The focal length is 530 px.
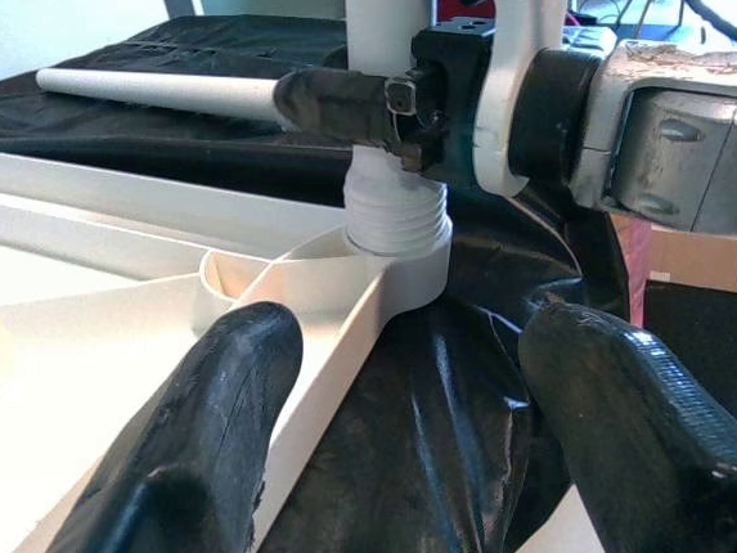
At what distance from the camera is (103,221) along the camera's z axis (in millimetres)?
331

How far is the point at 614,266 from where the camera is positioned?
0.968 feet

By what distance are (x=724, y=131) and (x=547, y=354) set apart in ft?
0.324

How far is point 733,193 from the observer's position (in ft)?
0.488

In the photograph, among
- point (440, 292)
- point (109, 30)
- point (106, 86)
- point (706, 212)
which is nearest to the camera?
point (706, 212)

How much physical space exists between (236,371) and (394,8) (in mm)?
159

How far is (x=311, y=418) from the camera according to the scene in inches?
7.51

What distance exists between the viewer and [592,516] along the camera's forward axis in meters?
0.080

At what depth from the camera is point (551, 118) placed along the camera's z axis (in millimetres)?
166

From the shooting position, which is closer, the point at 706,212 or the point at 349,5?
the point at 706,212

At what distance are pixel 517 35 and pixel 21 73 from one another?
2.291 ft

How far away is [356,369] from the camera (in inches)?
8.75

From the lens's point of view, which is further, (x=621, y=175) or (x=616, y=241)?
(x=616, y=241)

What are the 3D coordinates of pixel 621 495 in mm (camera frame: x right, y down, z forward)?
(35, 30, 71)

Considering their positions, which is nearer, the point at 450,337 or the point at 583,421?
the point at 583,421

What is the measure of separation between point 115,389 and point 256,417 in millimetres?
177

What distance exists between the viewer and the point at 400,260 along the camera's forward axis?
0.241 meters

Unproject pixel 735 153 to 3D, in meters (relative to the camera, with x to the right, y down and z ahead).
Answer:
(0.102, -0.034, 0.143)

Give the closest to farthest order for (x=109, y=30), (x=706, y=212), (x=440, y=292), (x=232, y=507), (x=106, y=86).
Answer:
1. (x=232, y=507)
2. (x=706, y=212)
3. (x=440, y=292)
4. (x=106, y=86)
5. (x=109, y=30)

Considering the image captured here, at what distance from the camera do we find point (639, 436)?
6.7 centimetres

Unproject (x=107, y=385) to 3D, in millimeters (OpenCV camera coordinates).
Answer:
(-115, 48, 228)

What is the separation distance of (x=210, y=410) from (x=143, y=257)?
0.237 meters

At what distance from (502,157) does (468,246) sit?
111 mm
